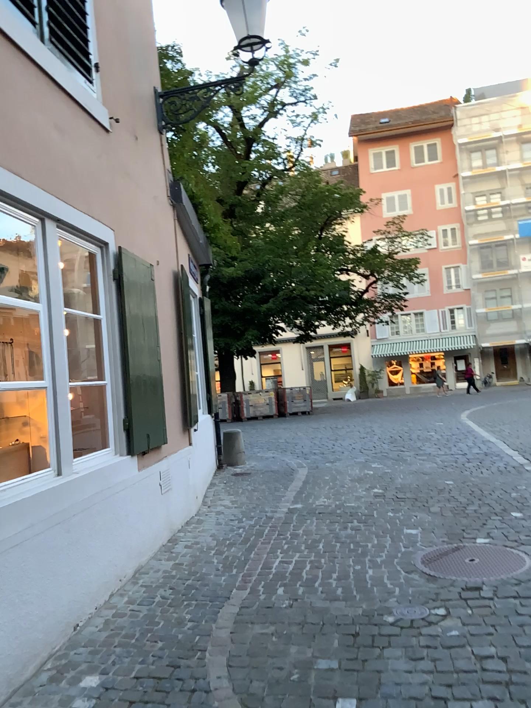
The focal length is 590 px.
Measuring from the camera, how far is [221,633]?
305 centimetres

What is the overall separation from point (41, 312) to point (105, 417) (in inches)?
36.3

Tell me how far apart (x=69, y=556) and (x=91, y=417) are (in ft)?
2.98

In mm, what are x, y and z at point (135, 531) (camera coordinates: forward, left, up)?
(4105, 899, -1289)

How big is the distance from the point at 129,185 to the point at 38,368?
198 centimetres

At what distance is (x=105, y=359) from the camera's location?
400 cm

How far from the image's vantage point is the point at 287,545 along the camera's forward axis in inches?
171

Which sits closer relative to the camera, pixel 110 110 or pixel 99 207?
pixel 99 207

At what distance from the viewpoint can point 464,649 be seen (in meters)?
2.66

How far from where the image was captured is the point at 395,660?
262cm

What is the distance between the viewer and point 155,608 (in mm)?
3350

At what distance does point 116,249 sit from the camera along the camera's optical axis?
423 cm

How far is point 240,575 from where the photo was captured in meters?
3.82

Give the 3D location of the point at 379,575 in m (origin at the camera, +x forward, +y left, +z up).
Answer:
(3.62, -0.71, -1.41)

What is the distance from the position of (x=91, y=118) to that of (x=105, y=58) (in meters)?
0.73

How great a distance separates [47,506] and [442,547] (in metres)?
2.57

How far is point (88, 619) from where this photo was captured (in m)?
3.22

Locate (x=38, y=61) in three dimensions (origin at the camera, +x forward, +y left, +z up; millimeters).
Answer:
(3289, 1262, 1596)

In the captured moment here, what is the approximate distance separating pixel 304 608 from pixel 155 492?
5.61ft
